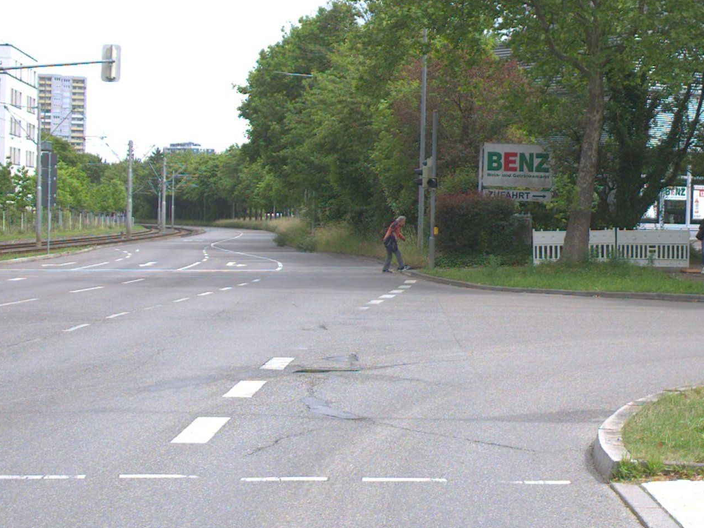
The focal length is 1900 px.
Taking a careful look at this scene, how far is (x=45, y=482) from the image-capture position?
11058 mm

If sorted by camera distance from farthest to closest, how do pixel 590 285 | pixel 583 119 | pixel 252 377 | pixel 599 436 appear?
1. pixel 583 119
2. pixel 590 285
3. pixel 252 377
4. pixel 599 436

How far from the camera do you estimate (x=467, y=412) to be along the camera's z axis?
49.1 feet

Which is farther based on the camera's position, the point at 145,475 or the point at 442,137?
the point at 442,137

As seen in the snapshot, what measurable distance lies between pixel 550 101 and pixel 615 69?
313 inches

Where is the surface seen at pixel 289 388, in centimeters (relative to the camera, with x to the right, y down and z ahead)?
(-55, 108, 1665)

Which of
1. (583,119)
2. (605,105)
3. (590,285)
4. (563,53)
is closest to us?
(590,285)

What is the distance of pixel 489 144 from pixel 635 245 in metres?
11.3

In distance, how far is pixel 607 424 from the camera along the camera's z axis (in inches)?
557

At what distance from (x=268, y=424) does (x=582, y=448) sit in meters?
2.35

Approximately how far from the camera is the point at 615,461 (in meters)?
11.5

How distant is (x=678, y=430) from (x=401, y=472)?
6.72 feet

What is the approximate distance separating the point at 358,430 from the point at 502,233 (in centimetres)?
4020

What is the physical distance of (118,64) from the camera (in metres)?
53.1

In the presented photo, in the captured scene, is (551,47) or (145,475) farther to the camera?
(551,47)

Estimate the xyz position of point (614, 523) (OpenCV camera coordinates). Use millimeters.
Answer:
(1346, 1324, 9731)

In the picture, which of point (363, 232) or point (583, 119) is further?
point (363, 232)

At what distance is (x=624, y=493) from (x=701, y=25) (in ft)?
112

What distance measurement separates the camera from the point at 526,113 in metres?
52.4

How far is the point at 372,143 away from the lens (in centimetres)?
6993

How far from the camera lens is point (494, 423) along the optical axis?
14.1m

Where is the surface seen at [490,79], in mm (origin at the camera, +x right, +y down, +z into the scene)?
(4216, -5590, 57931)

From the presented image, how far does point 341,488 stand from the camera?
10925mm
